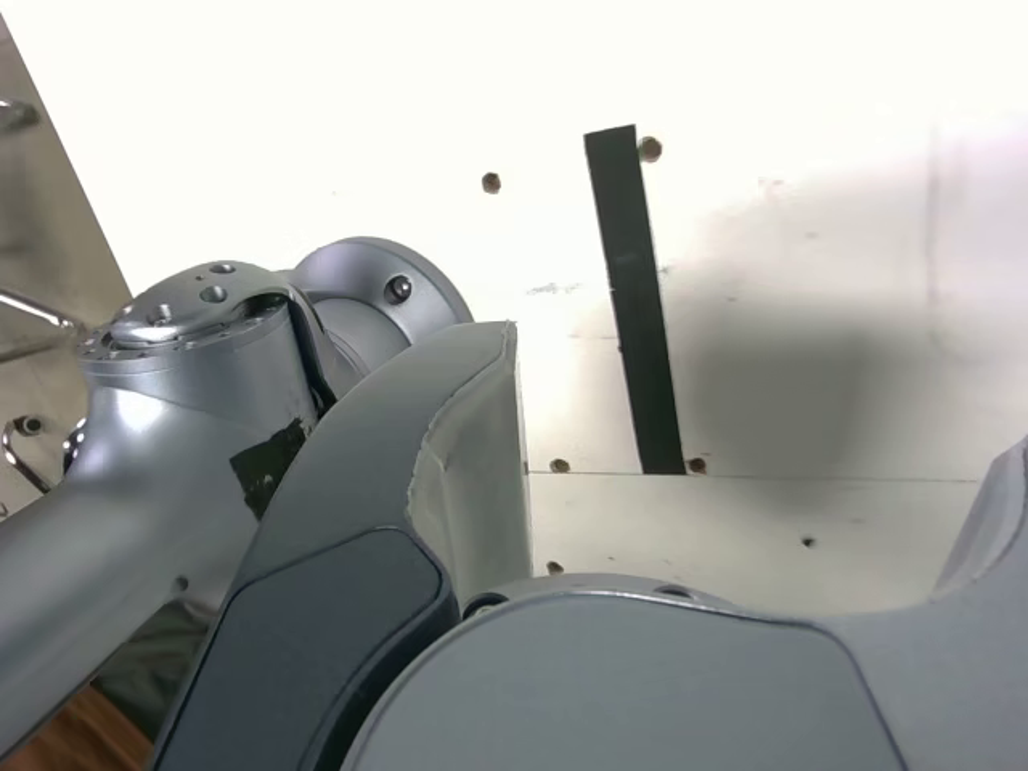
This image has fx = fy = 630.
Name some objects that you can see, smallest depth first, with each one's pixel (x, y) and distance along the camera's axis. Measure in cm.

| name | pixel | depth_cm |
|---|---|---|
| black strip | [259, 469] | 20.4 |
| black strip | [619, 195] | 23.8 |

